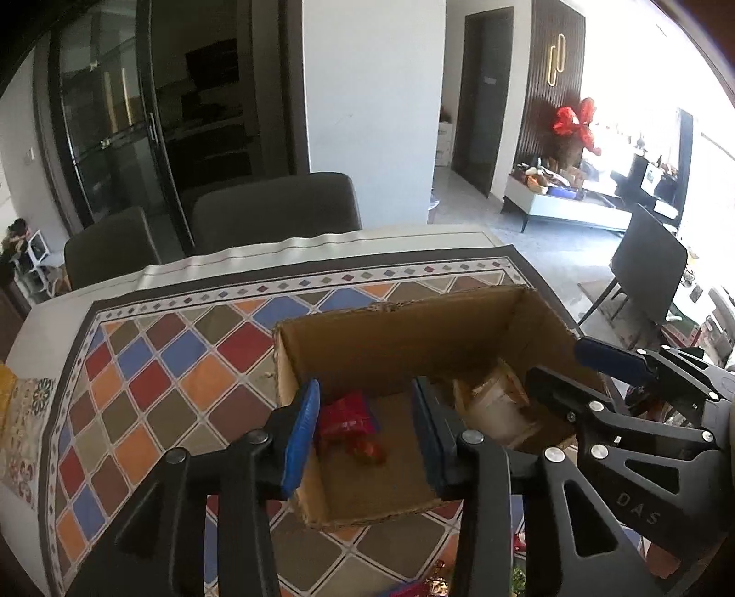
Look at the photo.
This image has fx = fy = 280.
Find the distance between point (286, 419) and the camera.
0.092 m
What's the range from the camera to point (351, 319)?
0.209 m
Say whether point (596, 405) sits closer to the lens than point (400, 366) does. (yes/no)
yes
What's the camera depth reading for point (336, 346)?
0.227 m
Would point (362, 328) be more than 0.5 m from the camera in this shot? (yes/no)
no
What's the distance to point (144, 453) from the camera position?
0.243 m
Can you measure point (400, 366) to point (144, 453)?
0.339 m
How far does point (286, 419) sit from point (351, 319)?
0.123 m
